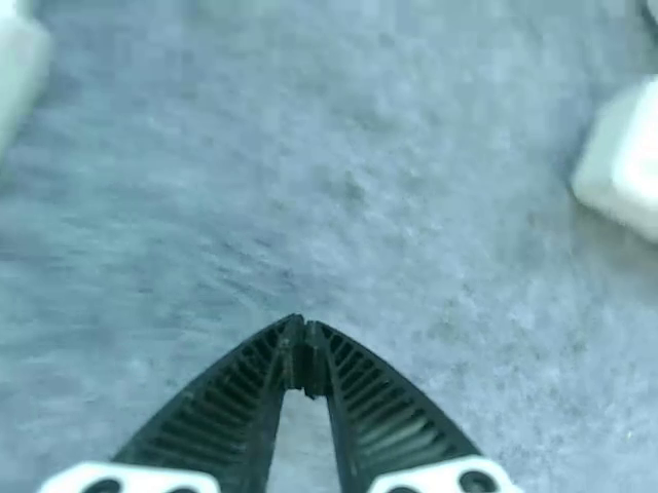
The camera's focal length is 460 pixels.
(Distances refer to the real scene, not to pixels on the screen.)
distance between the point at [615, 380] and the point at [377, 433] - 0.095m
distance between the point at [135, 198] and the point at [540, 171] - 0.118m
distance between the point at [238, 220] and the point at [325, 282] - 0.031m
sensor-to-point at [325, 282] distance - 0.134m
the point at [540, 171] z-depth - 0.140m
